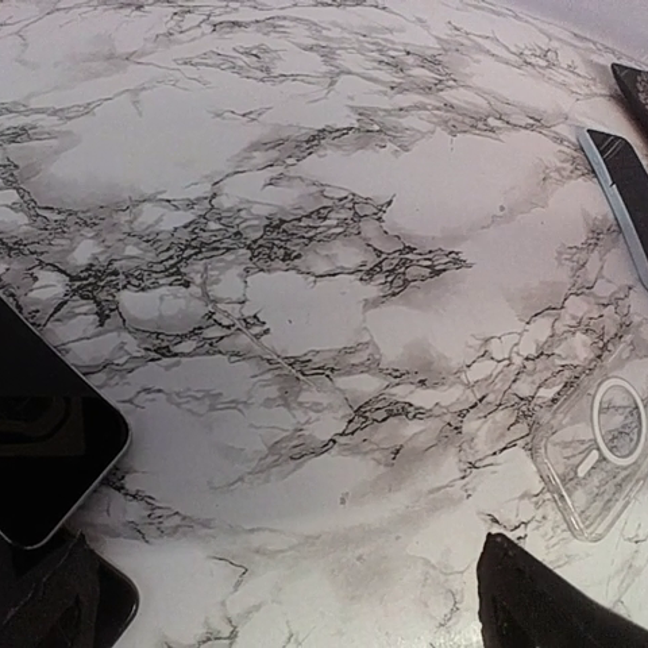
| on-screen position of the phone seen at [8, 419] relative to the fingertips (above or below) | above |
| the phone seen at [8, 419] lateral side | left |
